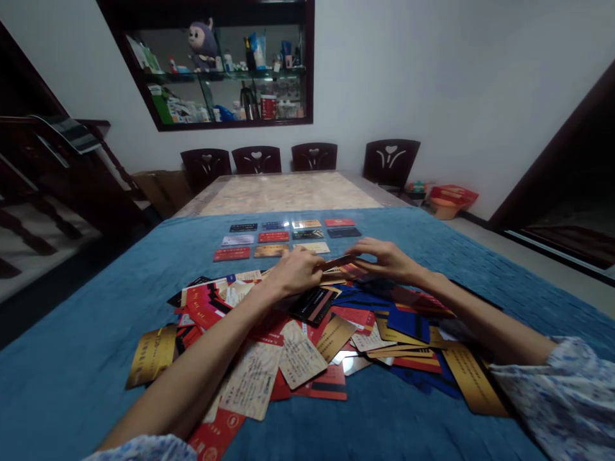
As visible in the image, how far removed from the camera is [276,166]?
70.80 inches

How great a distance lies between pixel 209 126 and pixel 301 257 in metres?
1.957

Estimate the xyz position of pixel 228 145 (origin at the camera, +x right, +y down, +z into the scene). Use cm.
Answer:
(-67.5, -96.6, 167.1)

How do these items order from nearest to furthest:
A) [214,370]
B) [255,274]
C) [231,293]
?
[214,370] → [231,293] → [255,274]

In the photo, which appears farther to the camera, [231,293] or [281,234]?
[281,234]

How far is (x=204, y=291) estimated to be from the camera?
1.217 ft

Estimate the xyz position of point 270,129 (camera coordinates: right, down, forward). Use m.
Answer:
(-0.313, -1.125, 1.679)

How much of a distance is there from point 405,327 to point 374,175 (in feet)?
6.231

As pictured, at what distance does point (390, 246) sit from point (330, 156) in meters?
1.759

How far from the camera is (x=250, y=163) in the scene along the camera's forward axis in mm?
1755

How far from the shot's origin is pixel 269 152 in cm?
174.8

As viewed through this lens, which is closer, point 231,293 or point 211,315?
point 211,315

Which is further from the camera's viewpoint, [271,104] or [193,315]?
[271,104]

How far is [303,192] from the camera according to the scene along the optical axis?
970 millimetres

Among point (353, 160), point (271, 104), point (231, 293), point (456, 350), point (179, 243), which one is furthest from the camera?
point (353, 160)

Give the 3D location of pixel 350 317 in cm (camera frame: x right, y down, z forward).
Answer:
(6.5, 17.6, 31.5)

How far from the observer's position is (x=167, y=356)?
0.260 metres

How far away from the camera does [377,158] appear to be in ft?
5.978

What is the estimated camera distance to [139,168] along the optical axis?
5.936ft

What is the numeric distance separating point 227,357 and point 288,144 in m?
1.936

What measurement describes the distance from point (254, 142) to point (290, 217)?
1.409m

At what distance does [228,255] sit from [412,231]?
1.711ft

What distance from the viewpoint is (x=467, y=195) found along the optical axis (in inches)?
81.58
